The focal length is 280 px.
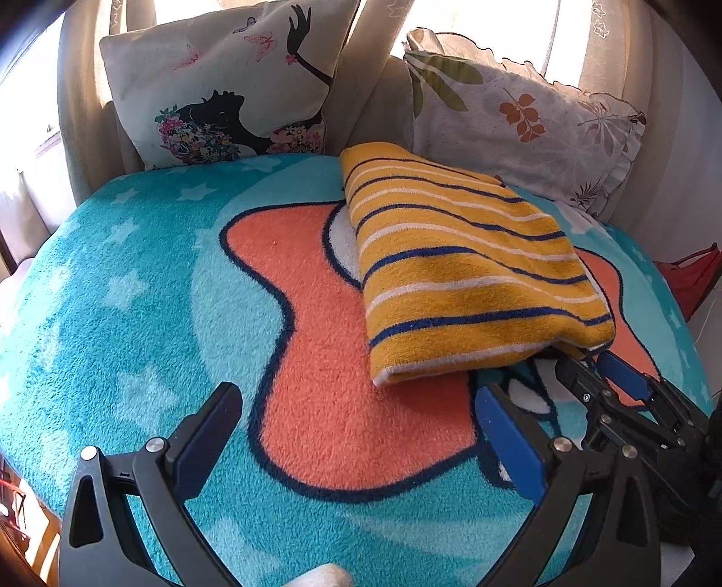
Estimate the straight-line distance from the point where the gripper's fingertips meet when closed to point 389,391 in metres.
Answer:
0.04

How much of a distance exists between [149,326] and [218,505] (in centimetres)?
14.2

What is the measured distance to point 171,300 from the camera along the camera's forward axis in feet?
0.62

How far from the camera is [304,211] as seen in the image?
27.7cm

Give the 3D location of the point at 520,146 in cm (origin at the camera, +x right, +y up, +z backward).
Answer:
(25.2, 24.3, -32.6)

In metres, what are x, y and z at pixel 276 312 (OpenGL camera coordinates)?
(-0.059, -0.007, -0.193)

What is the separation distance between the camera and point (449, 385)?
0.17 m

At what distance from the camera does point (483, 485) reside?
0.12 meters

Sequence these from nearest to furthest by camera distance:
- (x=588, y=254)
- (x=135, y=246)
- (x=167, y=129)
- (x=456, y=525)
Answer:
(x=456, y=525)
(x=135, y=246)
(x=167, y=129)
(x=588, y=254)

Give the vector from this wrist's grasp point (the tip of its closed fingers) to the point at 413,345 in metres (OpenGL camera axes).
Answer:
(0.028, 0.013, -0.007)

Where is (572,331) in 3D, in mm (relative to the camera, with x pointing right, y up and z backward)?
(138, -19, -139)

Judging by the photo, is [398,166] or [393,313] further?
[398,166]

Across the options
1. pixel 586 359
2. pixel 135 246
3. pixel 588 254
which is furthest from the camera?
pixel 588 254

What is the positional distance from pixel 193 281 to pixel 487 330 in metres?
0.22

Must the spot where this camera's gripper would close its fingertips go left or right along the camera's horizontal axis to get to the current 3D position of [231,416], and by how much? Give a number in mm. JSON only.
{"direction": "left", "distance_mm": 51}

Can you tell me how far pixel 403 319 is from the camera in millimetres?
143

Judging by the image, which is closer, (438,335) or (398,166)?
(438,335)

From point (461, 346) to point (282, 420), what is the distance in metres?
0.11

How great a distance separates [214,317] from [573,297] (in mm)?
272

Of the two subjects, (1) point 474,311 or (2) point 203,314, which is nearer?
(1) point 474,311

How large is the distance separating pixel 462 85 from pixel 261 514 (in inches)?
18.92

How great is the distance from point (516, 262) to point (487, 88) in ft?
0.95

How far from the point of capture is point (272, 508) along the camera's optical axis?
0.363 ft

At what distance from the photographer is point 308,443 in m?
0.14

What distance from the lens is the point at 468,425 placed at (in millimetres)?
150

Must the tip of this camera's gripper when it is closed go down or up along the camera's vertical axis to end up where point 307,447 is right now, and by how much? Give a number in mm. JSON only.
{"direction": "down", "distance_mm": 45}

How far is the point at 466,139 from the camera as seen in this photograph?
13.54 inches
